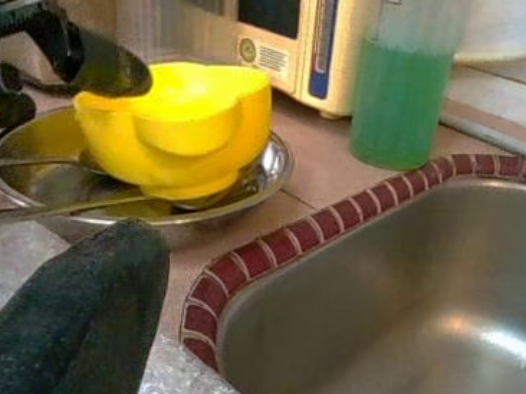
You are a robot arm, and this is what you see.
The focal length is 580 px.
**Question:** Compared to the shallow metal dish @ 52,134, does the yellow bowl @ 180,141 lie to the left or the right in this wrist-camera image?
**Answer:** right

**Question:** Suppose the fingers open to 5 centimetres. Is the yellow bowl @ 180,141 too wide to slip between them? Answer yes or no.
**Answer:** yes

